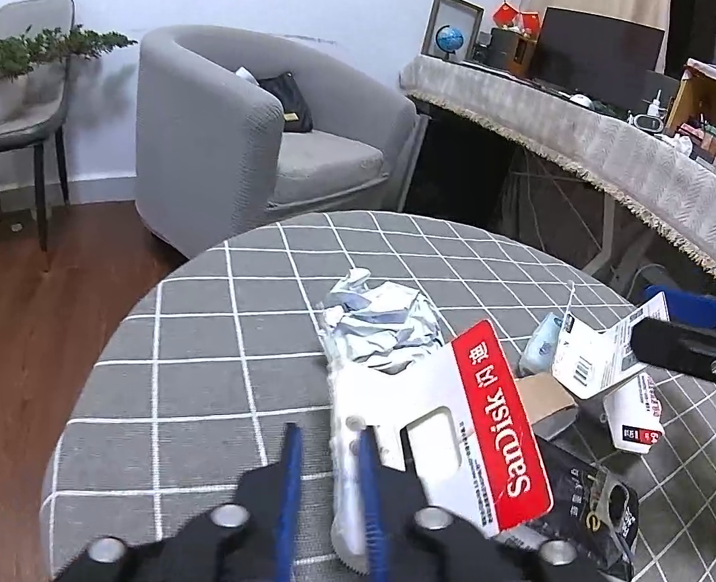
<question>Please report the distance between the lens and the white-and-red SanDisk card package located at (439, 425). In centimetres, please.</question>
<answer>Approximately 13 centimetres.</answer>
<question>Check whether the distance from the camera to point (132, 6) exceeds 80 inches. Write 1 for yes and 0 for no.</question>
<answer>0</answer>
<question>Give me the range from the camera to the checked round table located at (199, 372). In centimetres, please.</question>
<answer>17 centimetres.</answer>
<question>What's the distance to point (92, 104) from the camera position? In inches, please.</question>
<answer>The camera is 45 inches from point (92, 104).</answer>
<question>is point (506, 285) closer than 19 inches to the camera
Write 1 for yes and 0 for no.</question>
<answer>1</answer>
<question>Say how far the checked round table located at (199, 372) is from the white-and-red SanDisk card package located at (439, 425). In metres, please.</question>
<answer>Straight line: 0.10 metres.</answer>
